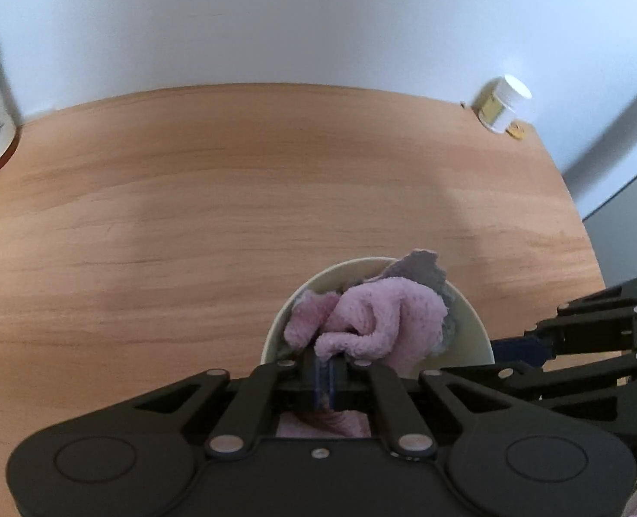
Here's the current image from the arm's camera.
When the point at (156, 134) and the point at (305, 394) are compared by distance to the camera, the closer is the point at (305, 394).
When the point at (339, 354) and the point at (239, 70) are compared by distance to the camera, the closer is the point at (339, 354).
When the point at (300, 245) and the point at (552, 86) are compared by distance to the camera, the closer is the point at (300, 245).
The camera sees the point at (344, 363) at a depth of 11.0 cm.
